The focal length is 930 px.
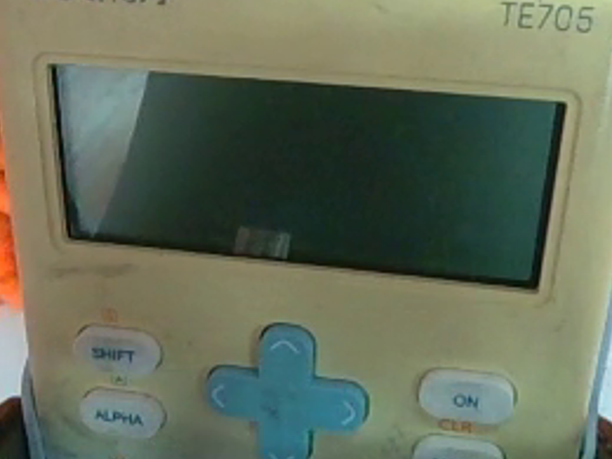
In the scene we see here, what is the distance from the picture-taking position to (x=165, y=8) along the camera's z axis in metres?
0.105

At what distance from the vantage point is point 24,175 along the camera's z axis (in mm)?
115

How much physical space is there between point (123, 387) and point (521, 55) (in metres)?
0.066

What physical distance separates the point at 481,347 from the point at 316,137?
3.2 centimetres

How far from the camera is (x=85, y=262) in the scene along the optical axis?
11.8 centimetres

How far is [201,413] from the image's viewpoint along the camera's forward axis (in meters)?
0.122

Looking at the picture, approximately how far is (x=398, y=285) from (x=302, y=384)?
1.9 cm

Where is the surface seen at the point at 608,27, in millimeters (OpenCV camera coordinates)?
(31, -21, 97)

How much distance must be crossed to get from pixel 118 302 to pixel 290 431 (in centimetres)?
2.8

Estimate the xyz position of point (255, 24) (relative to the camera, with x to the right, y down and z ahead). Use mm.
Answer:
(-6, -22, 103)

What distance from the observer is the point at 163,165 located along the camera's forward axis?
0.367 feet

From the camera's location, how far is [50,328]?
0.122 metres

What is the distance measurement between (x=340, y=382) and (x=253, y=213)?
0.024m

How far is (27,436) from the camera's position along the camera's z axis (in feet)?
0.435

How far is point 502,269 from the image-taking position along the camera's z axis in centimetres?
10.8

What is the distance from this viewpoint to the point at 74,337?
12.2 centimetres

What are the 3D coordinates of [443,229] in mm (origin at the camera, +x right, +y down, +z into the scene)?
(16, 0, 108)

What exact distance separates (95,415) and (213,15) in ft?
0.185

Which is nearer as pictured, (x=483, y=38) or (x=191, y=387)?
(x=483, y=38)
